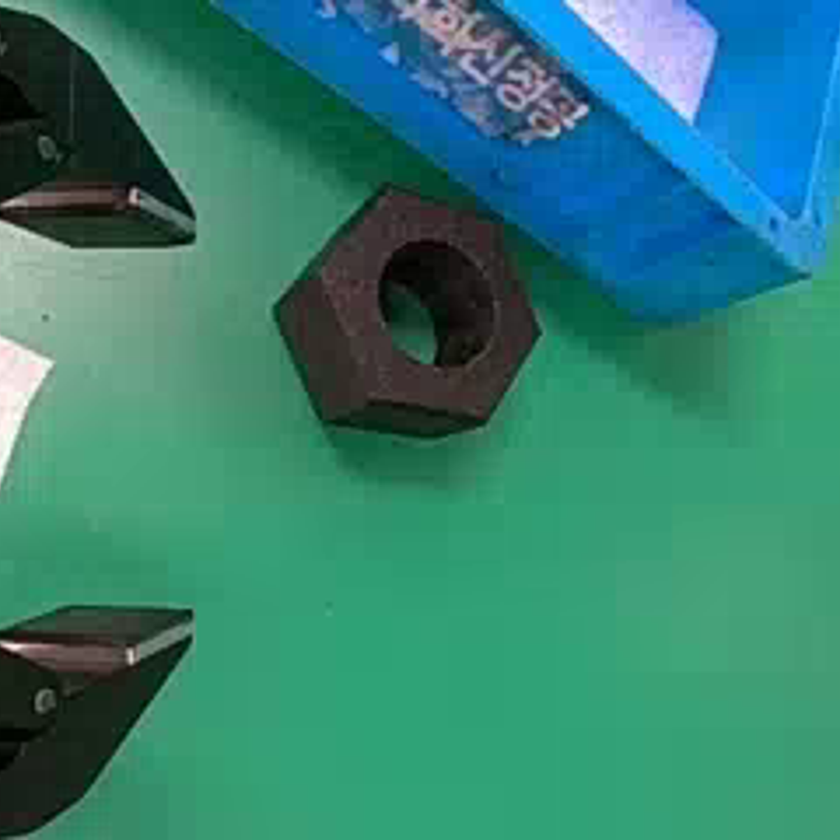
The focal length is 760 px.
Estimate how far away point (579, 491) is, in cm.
37.4
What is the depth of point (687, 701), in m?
0.395
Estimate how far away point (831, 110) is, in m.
0.365
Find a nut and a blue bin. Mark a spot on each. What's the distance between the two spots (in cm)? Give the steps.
Nut: at (421, 246), depth ≈ 29.4 cm
Blue bin: at (684, 204), depth ≈ 32.6 cm
Gap across the image ≈ 11.2 cm
Depth gap = 32.6 − 29.4 = 3.2 cm
Distance = √(gap across the image² + depth gap²) = √(11.2² + 3.2²) = 11.6 cm
